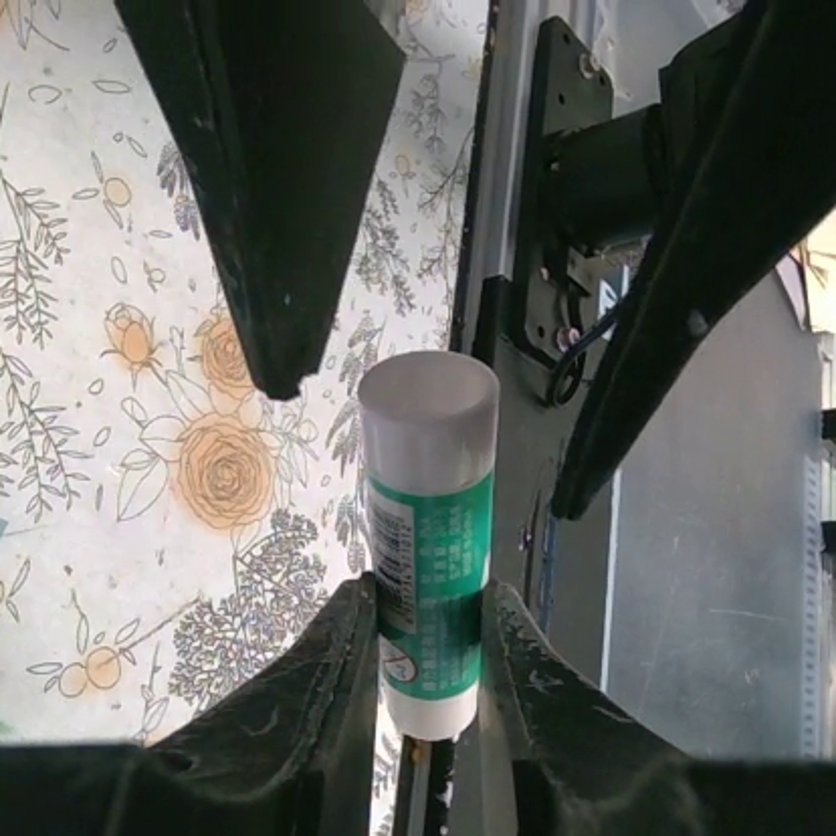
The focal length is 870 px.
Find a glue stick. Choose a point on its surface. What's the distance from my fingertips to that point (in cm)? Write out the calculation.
Where the fingertips would meet: at (427, 603), depth ≈ 14.9 cm
Glue stick: at (427, 392), depth ≈ 12.0 cm
Forward = object depth − fingertip depth = 12.0 − 14.9 = -2.9 cm
Right of the fingertips ≈ 0.0 cm
Down from the fingertips ≈ -3.3 cm
Total distance = √(forward² + right² + down²) = √((-2.9)² + 0.0² + (-3.3)²) = 4.4 cm
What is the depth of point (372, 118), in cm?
11.8
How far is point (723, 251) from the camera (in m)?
0.080
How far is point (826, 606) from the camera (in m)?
0.803
